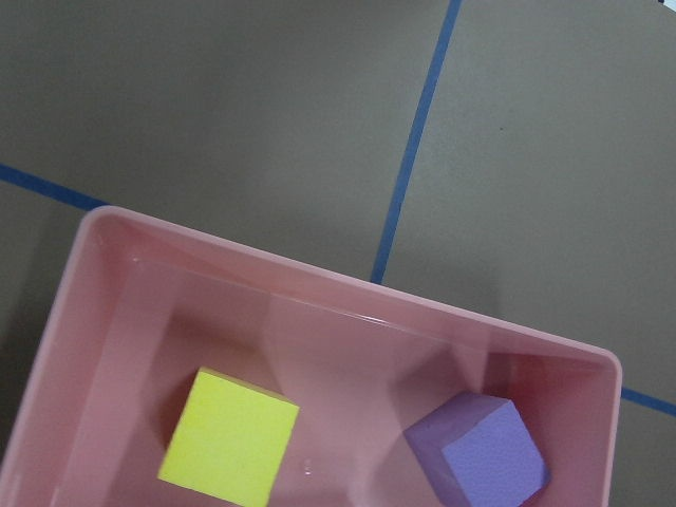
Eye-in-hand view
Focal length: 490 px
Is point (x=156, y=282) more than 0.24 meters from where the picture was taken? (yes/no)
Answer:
yes
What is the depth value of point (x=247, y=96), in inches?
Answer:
14.8 inches
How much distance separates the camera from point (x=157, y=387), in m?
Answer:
0.331 meters
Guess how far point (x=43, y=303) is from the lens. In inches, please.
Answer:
12.7 inches
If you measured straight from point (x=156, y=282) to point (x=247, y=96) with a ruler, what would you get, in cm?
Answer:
15.6 centimeters
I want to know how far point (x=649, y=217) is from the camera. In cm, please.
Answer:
46.0 centimeters
